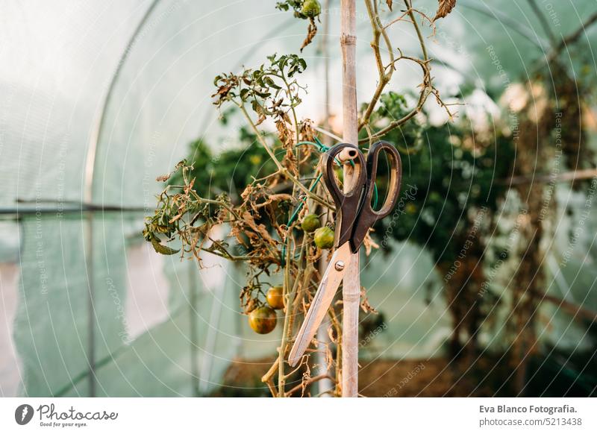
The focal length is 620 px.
Question: Depth estimate for the scissor handle seen at [390, 197], please.
Answer: ~54.5cm

Question: What is the depth value of the scissor blade seen at [321, 302]?
Answer: ~53.9cm

Question: Is the scissors out past 110cm from the camera? Reply YES or NO.
Answer: NO

